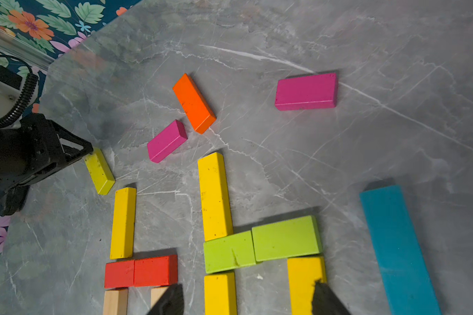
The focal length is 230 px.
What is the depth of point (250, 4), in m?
0.322
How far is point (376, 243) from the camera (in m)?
0.177
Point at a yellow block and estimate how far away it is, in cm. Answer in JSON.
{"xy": [217, 295], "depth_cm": 23.2}
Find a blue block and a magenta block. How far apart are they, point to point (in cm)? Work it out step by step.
Blue block: pixel (409, 289), depth ≈ 16.1 cm
Magenta block: pixel (309, 91), depth ≈ 23.2 cm
Difference across the image ≈ 15.5 cm
Depth difference = 23.2 - 16.1 = 7.1 cm
Distance = sqrt(difference across the image^2 + depth difference^2) = sqrt(15.5^2 + 7.1^2) = 17.0 cm
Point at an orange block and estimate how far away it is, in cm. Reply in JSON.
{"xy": [201, 116], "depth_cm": 29.9}
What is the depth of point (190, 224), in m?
0.287
